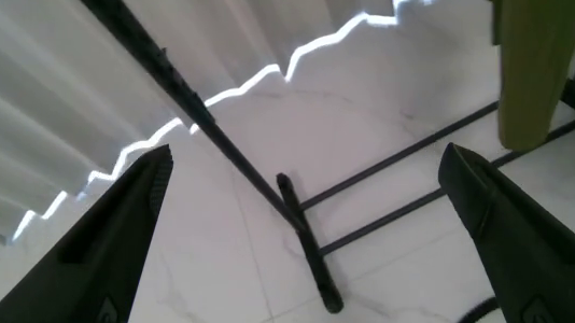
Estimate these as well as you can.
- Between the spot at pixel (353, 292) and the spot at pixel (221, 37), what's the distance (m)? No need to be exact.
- Around 0.9 m.
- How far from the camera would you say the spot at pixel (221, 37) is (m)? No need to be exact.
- Around 1.2 m.
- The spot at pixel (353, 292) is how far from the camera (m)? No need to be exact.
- Around 0.8 m.
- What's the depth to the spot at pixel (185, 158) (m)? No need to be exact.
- Around 1.2 m.
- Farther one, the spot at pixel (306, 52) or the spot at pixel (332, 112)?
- The spot at pixel (306, 52).
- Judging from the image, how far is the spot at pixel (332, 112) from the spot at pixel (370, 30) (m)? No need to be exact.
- Around 0.4 m.
